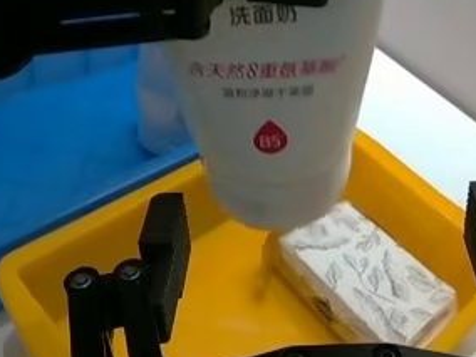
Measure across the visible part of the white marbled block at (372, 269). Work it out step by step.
Physical span ≈ 6.7 cm
Endpoints: (329, 322), (396, 241)
Span in pixels = √((396 − 329)² + (322 − 241)²) = 105 px
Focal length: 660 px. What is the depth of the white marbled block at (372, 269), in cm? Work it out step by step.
Distance from the camera = focal length × physical span / span in pixels = 660 × 6.7 / 105 = 42.1 cm
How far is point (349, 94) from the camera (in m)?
0.180
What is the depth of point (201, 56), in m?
0.162
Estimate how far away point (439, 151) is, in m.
0.560
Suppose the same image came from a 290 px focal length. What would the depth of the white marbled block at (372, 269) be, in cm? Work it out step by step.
Distance from the camera = focal length × physical span / span in pixels = 290 × 6.7 / 105 = 18.5 cm
